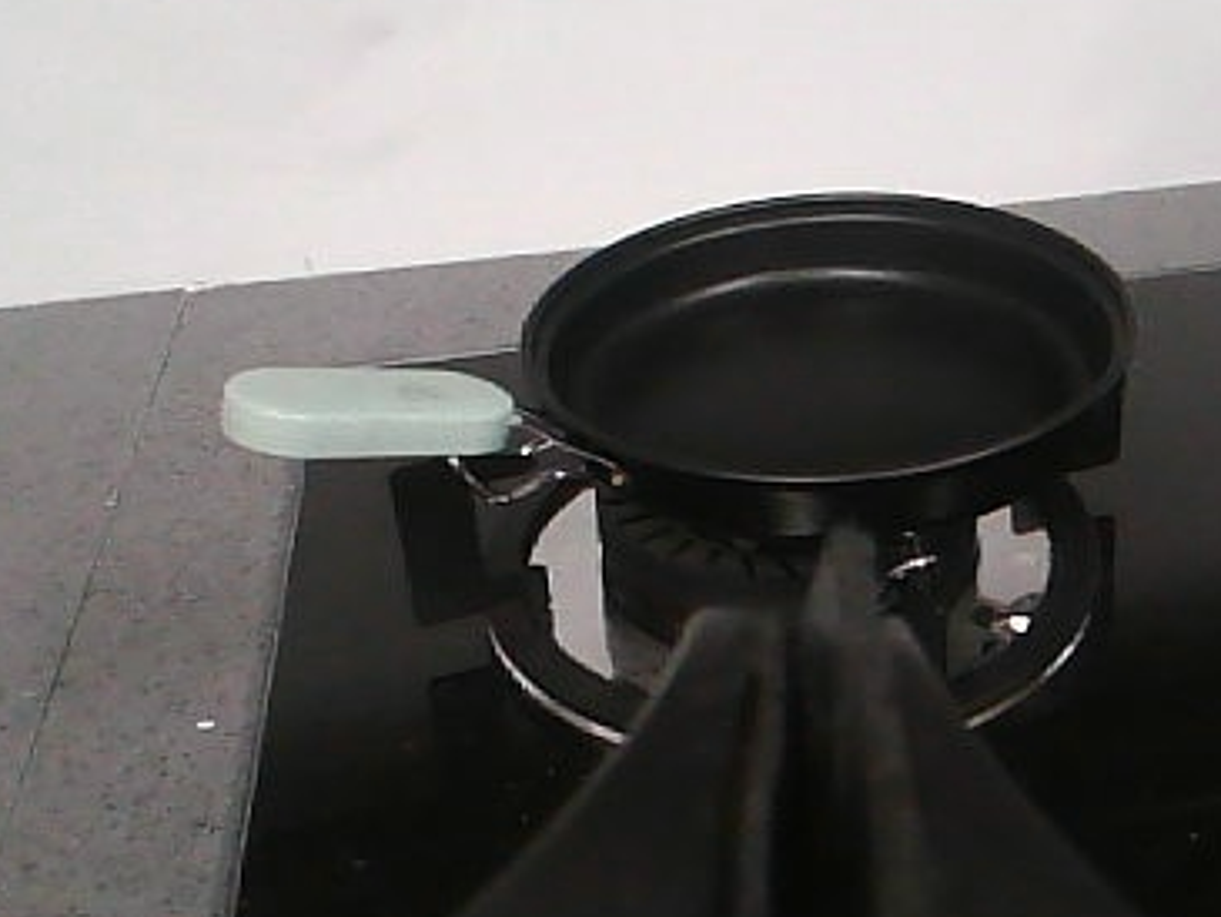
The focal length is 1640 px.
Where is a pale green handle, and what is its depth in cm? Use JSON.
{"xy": [296, 413], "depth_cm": 35.2}
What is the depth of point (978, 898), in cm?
7.8
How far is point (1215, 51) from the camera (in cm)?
73.2
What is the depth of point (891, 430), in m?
0.44
